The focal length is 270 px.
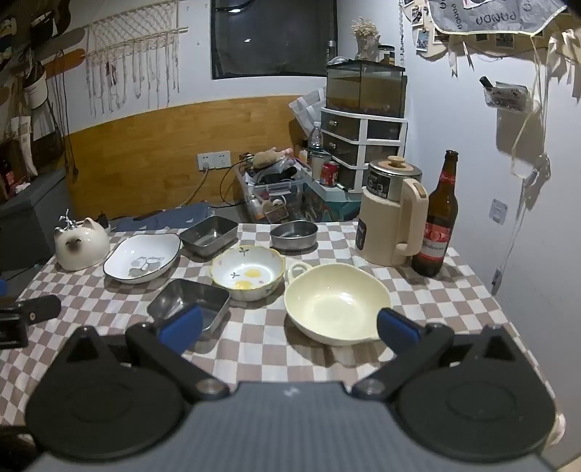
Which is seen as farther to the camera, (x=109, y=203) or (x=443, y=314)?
(x=109, y=203)

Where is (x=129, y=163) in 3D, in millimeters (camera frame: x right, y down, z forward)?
(-825, -431, 1163)

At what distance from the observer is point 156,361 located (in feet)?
0.207

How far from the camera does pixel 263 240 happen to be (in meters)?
0.679

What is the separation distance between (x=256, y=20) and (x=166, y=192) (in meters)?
1.038

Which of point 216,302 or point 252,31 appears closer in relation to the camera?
point 216,302

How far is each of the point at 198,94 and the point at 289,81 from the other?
45.7 cm

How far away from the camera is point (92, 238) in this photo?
572 mm

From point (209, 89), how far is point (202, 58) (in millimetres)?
174

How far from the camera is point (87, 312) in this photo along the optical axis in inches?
17.43

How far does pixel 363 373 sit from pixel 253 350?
0.172 metres

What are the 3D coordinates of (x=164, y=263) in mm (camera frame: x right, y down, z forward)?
(-297, 36, 591)

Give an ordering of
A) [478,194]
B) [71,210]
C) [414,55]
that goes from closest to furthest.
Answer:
[478,194], [414,55], [71,210]

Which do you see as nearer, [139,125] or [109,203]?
[139,125]

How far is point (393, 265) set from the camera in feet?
1.893

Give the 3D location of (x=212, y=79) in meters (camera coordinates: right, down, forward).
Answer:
(-0.377, -0.820, 1.096)

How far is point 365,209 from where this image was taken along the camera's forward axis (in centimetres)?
56.7

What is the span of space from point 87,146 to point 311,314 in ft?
4.563

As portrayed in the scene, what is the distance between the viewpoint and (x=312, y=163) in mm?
1031

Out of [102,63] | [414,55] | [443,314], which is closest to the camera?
[443,314]

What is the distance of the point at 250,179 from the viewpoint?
3.886 feet

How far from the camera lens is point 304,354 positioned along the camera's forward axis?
0.393m

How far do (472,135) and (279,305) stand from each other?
2.247ft
